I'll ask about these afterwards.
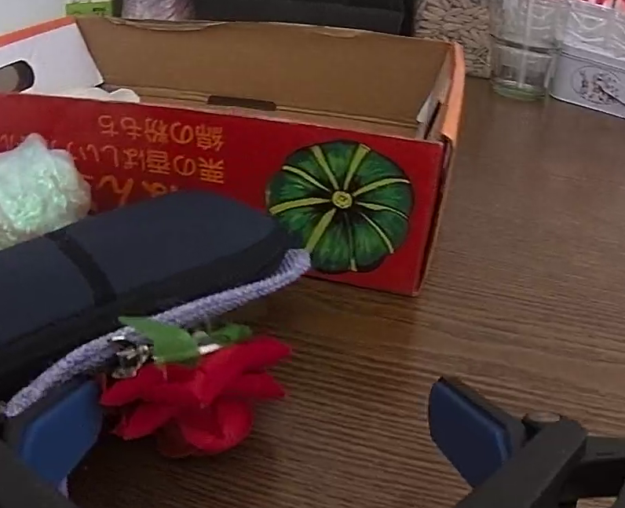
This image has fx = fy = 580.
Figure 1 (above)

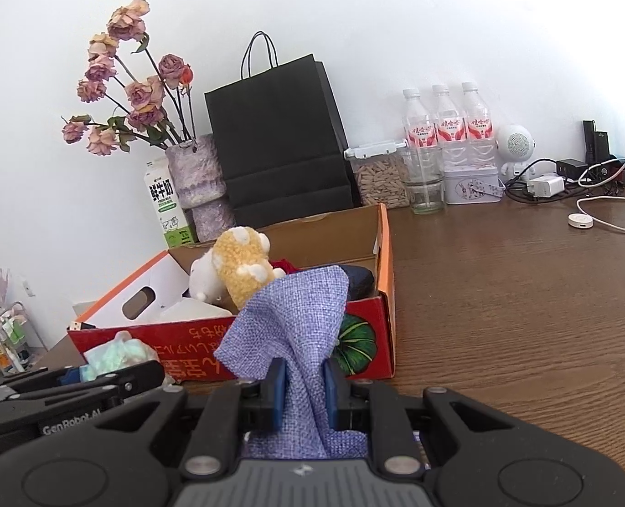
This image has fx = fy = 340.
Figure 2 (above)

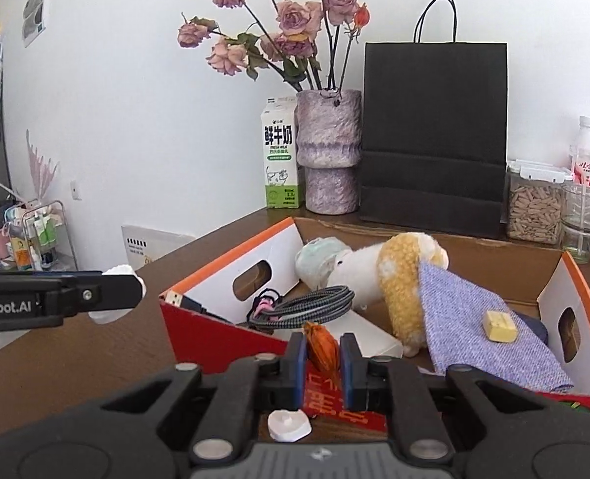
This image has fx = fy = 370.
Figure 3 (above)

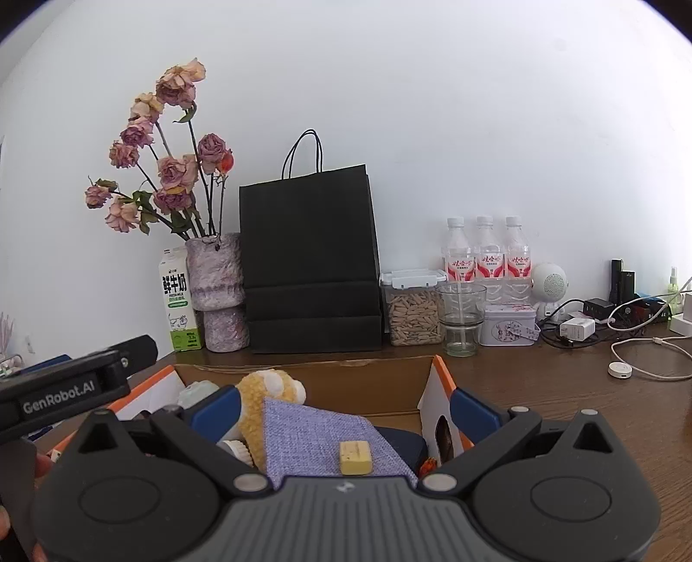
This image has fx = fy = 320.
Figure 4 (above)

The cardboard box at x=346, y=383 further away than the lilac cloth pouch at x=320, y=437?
Yes.

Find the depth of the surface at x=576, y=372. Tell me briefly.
The depth is 37.3 cm.

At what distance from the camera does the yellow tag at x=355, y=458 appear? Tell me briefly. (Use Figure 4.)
19.7 cm, roughly.

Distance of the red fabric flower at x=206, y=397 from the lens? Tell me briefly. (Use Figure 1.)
The red fabric flower at x=206, y=397 sits about 14.2 cm away.

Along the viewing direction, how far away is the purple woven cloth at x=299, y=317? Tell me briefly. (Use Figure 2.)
Approximately 14.9 cm.

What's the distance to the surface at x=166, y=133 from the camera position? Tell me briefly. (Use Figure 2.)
66.4 cm.

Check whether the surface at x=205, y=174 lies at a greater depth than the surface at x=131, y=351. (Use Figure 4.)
Yes.

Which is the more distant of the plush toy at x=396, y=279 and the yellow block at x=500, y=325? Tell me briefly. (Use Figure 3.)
The plush toy is further away.

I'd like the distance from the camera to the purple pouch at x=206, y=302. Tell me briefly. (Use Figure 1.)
Estimated at 17.1 cm.

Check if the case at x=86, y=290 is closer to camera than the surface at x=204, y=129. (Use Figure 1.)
Yes.

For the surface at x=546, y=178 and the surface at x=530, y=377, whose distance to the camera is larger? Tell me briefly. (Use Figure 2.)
The surface at x=546, y=178.

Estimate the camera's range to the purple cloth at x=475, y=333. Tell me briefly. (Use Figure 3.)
Maybe 23.5 cm.

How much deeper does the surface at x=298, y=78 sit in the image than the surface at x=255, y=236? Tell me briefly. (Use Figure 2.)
Around 20.4 cm, I think.

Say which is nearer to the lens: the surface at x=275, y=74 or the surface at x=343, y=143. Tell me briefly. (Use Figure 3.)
The surface at x=343, y=143, by the look of it.

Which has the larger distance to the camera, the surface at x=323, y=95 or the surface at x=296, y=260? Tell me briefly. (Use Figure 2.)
The surface at x=323, y=95, I'd say.

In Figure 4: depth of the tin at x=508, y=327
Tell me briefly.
50.3 cm, roughly.

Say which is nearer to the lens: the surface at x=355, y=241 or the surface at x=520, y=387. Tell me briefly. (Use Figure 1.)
I'd say the surface at x=520, y=387.

